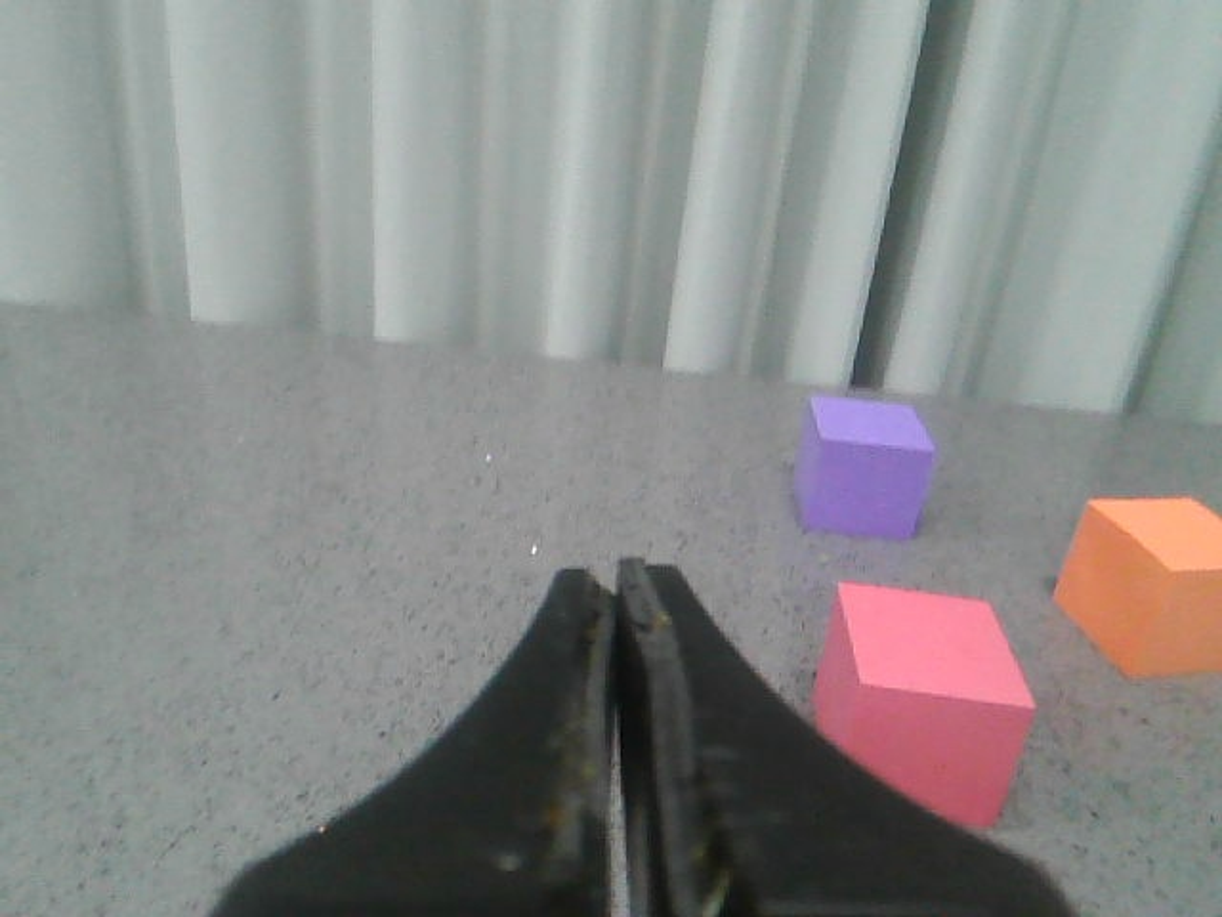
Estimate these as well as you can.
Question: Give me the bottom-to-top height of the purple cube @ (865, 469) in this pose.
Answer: About 5.9 centimetres

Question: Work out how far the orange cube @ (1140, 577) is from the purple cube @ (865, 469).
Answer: About 13.7 centimetres

